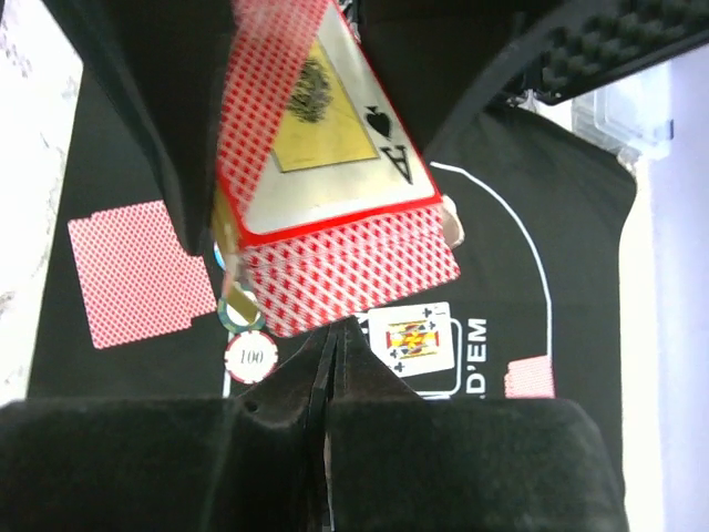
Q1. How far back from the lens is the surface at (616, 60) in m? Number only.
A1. 0.391

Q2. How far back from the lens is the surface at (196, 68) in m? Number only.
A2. 0.069

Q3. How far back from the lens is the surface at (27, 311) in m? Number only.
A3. 0.273

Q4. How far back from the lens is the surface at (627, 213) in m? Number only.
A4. 0.553

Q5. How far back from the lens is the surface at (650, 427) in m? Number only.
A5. 0.548

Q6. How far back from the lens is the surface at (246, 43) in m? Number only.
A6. 0.118

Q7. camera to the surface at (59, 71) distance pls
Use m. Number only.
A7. 0.295

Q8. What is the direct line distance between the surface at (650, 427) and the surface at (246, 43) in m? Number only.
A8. 0.647

